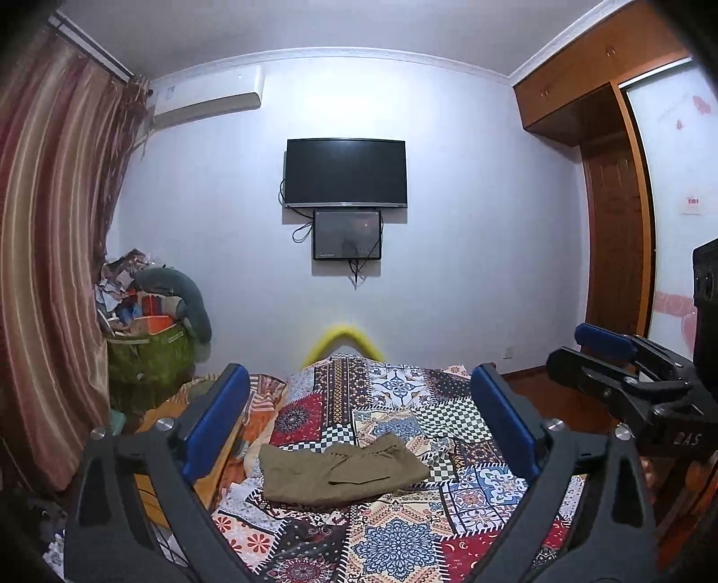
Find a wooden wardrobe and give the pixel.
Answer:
(615, 215)

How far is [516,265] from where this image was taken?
1792 millimetres

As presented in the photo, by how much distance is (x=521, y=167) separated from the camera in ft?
5.60

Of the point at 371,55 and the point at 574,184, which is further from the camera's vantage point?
the point at 574,184

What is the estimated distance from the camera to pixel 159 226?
1.49 m

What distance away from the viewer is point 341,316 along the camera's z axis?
5.562 feet

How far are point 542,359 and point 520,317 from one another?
52.2 cm

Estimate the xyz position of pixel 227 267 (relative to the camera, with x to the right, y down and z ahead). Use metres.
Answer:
(-0.828, -0.132, 1.580)

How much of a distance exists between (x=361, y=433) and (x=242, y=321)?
1.25 meters

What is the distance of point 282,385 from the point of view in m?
1.04

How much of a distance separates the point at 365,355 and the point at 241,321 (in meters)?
0.82

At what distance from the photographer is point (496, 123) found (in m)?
1.64

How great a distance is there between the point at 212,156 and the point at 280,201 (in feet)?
2.00

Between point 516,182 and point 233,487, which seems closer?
point 233,487

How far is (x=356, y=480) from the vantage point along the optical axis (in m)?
0.43

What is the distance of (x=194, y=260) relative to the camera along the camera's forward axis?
1545mm

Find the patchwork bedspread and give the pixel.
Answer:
(395, 534)

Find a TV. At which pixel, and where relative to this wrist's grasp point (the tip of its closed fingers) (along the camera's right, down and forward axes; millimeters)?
(346, 173), offset (-83, -713, 1386)

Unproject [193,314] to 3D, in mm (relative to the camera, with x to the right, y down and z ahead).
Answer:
(-1017, 155, 1455)

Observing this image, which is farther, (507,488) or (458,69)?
(458,69)
